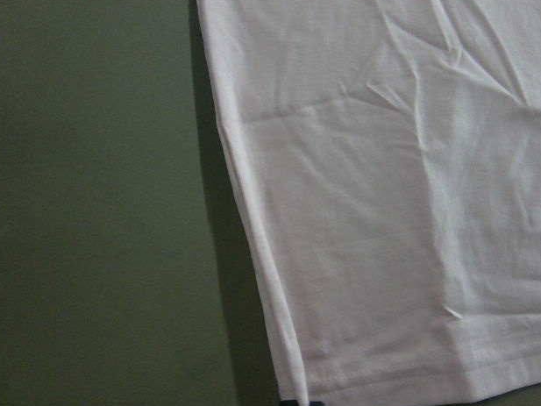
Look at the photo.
Q: Please report the distance between the lens and the point at (x=93, y=241).
A: It's 16.5 centimetres away.
Q: I'm checking: the point at (x=426, y=366) further than 34 centimetres from the camera?
A: no
Q: Distance from the point at (x=22, y=292) to the point at (x=169, y=96)?
A: I'd say 9.9 centimetres.
Q: camera to the point at (x=169, y=96) distance pls
A: Roughly 17.9 centimetres from the viewpoint.
Q: Which is farther away in this picture, the point at (x=281, y=117) or the point at (x=22, y=292)?
A: I'd go with the point at (x=281, y=117).
Q: please estimate depth for the point at (x=209, y=203)
A: Roughly 17.7 centimetres from the viewpoint.
Q: From the viewpoint of this shot, is the point at (x=10, y=148) under 20 centimetres away?
A: yes
